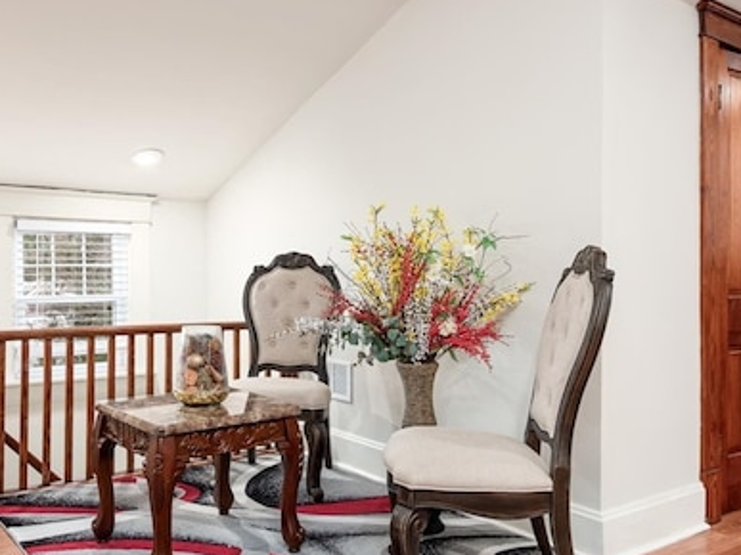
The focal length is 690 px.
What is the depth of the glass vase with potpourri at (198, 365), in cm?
262.1
